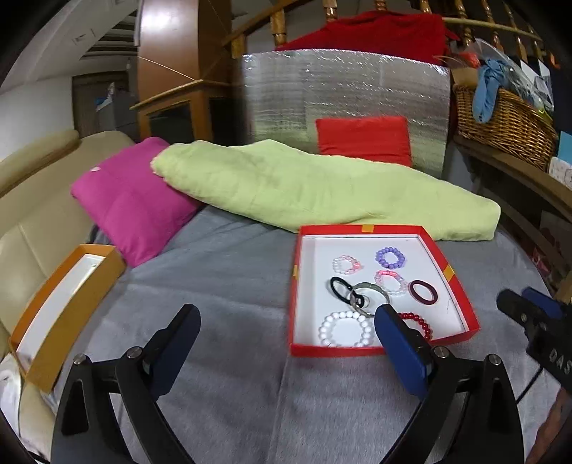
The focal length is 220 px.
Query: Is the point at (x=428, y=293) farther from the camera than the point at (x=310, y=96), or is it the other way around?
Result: The point at (x=310, y=96).
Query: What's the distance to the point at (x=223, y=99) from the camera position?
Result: 84.2 centimeters.
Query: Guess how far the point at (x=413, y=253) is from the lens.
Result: 37.6 centimeters.
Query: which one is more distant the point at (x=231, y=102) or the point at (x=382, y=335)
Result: The point at (x=231, y=102).
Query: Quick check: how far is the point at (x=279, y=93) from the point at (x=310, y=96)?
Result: 14.5 centimeters.
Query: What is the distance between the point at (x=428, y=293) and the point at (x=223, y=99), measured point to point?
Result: 107.6 centimeters.
